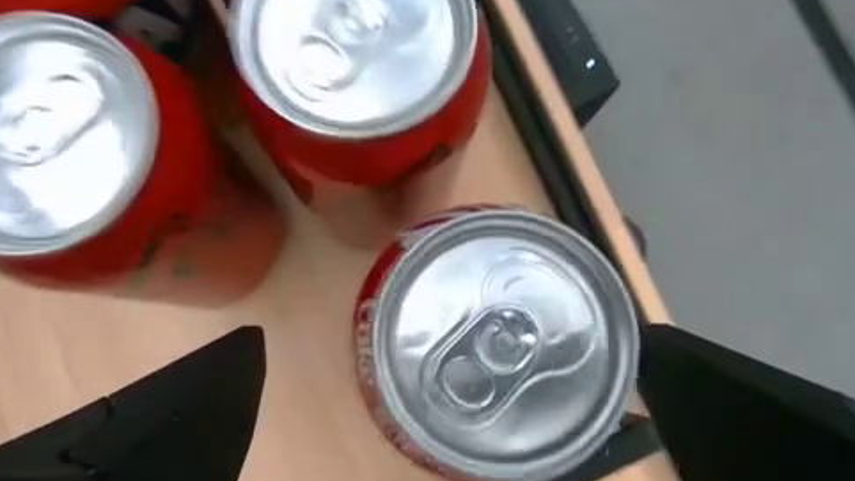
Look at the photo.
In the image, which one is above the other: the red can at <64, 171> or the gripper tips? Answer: In the image, the red can at <64, 171> is above the gripper tips.
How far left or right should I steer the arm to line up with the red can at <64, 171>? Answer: My estimate is 8.4cm to the left.
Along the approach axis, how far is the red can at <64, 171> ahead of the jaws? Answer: Something like 2.5cm.
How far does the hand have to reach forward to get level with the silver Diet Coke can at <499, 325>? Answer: Close to 1.0cm.
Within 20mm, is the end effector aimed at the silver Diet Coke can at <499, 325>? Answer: Yes.
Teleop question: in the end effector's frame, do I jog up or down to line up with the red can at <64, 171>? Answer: You'd move up.
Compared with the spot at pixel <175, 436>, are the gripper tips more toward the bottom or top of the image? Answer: The gripper tips are nearer the top of the image than the spot at pixel <175, 436>.
